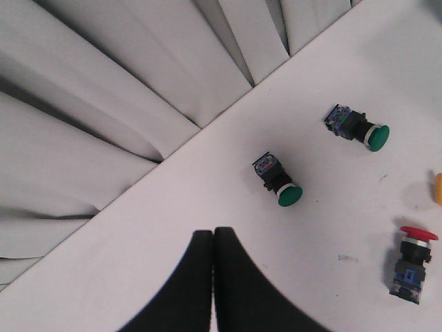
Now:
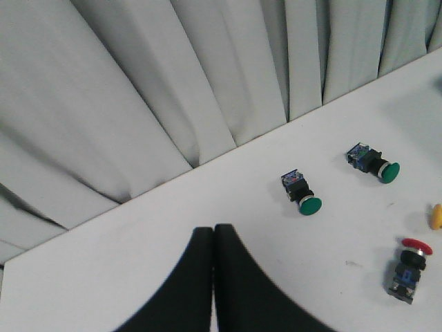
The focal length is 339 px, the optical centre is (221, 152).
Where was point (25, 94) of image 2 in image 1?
out of view
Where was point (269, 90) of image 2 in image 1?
[218, 64]
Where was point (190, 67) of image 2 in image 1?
[99, 71]
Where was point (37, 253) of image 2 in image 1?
[16, 289]
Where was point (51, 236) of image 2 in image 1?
[25, 268]
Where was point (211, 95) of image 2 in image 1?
[144, 91]
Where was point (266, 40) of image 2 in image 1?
[190, 8]
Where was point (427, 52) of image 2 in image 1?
out of view
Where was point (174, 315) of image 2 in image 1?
on the gripper
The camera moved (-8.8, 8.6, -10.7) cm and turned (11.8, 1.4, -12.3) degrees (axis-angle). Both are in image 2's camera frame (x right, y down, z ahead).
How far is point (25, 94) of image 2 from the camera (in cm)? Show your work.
Match in image 1: out of view, so can't triangulate
Depth ≈ 45.4 cm
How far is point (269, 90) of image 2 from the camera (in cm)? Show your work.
Match in image 1: (218, 64)
Lens distortion: small
Corrected for the turn = (218, 64) rotated by (-11.8, -1.4, 12.3) degrees = (221, 136)
Shift in x = 221 - 269 = -48 px
Pixels from centre = 221 - 221 = 0 px
Depth = (focal length · move right - pixels from centre · move ahead) / shift = (339 · (-8.8) - 0 · (-10.7)) / (-48) = (-2983.2 - 0) / (-48) = -2983.2 / (-48) = 62.1 cm
